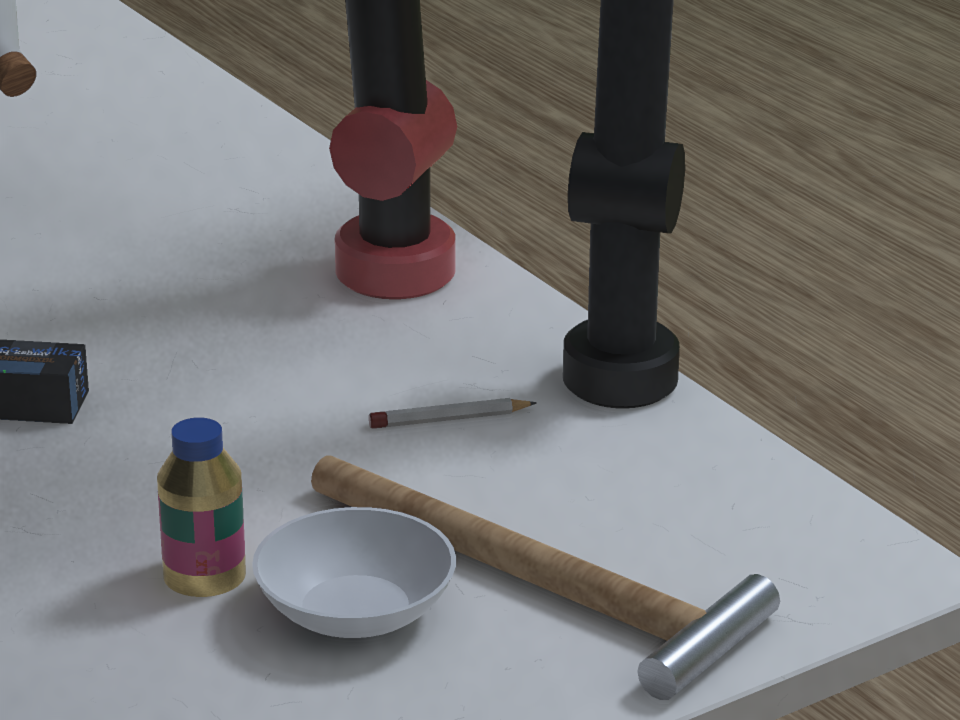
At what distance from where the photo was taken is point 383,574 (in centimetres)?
157.5

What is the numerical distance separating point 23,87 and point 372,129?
0.277 m

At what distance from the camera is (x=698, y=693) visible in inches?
58.17

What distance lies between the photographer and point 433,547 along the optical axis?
156.2 cm

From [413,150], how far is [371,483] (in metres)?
0.313

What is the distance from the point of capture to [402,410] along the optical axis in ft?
5.718

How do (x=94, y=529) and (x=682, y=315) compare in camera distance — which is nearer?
(x=94, y=529)

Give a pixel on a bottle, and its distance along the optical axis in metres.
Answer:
[201, 512], 1.534 metres

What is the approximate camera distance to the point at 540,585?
156.3 cm

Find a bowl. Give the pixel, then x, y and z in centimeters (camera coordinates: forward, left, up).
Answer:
(354, 570), at (157.8, 7.6, -12.8)

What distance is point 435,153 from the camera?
1885mm

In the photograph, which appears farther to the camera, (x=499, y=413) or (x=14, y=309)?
(x=14, y=309)

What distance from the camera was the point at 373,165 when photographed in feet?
6.118

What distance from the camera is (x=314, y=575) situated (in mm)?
1570

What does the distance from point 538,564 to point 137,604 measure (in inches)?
9.53

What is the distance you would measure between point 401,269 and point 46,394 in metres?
0.295

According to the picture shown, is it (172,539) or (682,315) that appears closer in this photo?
(172,539)

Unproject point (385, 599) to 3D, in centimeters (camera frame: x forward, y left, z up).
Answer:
(155.3, 5.7, -14.4)

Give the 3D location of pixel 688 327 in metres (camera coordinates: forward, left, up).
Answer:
(3.325, -0.268, 0.042)
